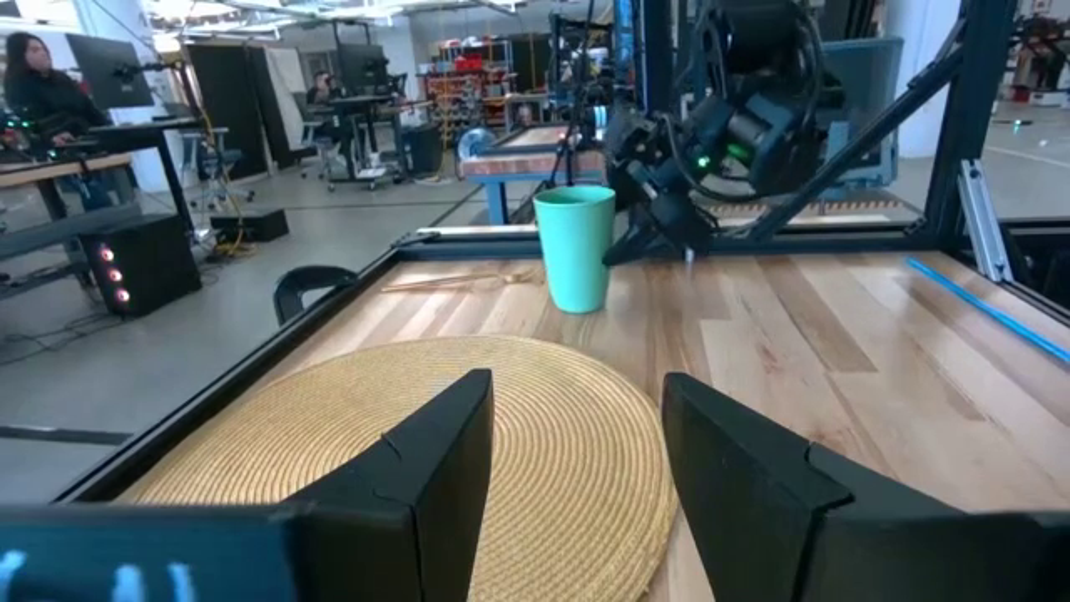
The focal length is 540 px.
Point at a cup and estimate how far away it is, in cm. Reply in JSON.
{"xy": [574, 209], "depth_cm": 52.5}
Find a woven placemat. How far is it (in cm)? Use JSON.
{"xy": [580, 500], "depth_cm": 32.5}
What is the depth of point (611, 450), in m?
0.365
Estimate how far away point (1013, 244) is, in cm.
60.9
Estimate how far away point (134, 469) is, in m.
0.376
